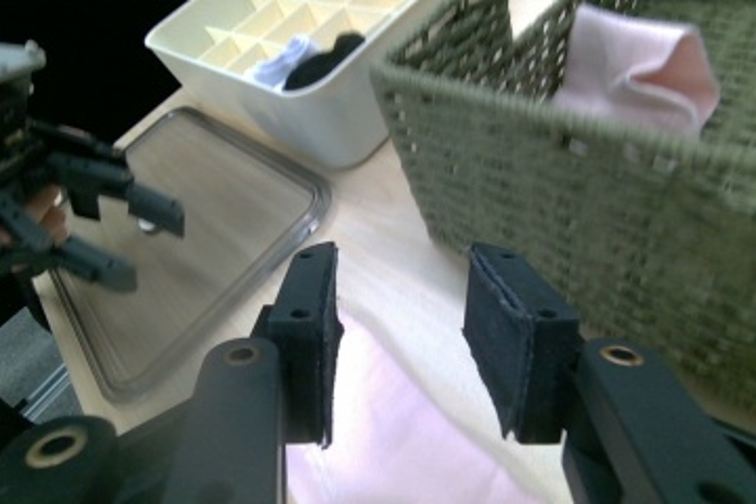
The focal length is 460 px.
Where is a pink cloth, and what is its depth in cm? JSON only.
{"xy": [639, 80], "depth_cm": 21.4}
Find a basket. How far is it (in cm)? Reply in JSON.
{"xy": [656, 219], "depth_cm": 13.6}
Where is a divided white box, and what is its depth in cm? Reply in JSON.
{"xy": [219, 36], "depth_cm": 48.6}
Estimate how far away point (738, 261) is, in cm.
12.5
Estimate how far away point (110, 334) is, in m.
0.33
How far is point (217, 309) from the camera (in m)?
0.30
